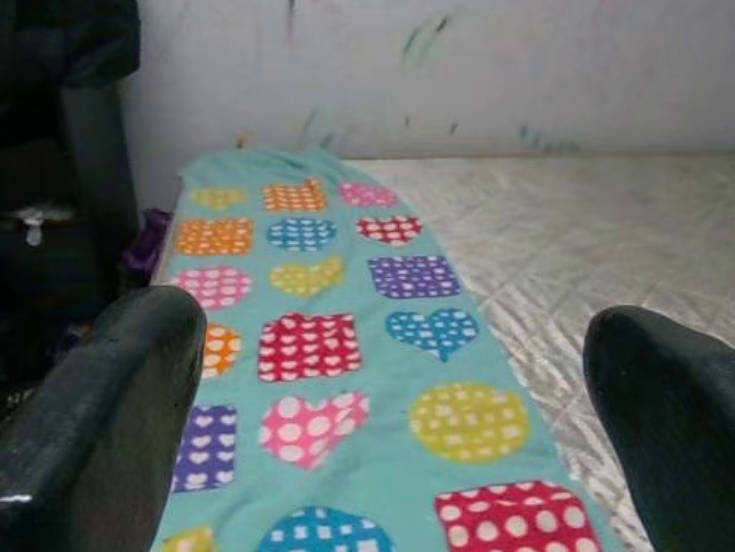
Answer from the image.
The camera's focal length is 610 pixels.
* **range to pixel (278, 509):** 531mm
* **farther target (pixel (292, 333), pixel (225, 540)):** pixel (292, 333)
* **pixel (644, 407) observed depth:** 83mm
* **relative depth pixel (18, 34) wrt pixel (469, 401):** 218mm
